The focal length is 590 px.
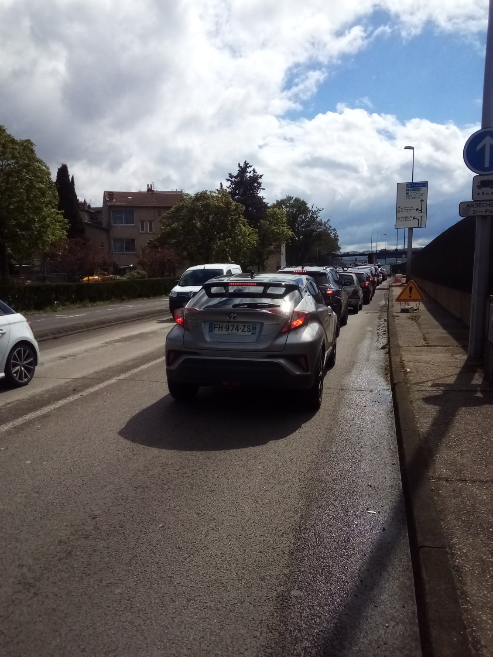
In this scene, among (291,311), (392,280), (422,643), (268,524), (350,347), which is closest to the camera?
(422,643)

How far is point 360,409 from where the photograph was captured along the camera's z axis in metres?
7.27

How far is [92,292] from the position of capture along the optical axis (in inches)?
1224

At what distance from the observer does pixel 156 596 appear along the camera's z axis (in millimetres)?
3086

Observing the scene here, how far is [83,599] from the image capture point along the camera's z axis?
306 cm

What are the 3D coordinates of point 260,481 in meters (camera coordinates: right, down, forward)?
(0.11, 1.23, 4.77)

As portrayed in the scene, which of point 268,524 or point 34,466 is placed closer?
point 268,524

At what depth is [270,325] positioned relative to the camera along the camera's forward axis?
649 centimetres

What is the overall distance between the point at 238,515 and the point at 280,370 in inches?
94.8

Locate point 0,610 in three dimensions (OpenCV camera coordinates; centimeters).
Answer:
(-123, 141, 297)

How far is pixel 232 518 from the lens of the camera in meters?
4.06

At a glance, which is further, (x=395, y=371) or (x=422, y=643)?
(x=395, y=371)

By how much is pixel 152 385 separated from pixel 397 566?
222 inches

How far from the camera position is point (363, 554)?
3564mm

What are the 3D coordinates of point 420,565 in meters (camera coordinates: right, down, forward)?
(0.95, 1.29, 3.23)

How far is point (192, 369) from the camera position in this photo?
654 cm

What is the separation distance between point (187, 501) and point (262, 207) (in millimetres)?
71080

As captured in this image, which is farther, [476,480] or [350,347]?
[350,347]

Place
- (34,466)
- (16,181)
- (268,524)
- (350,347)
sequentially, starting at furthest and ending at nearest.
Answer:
(16,181), (350,347), (34,466), (268,524)

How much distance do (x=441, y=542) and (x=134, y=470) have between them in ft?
8.47

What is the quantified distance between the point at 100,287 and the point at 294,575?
30.0 m

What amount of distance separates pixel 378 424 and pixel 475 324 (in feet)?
13.4

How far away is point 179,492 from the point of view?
4508 millimetres
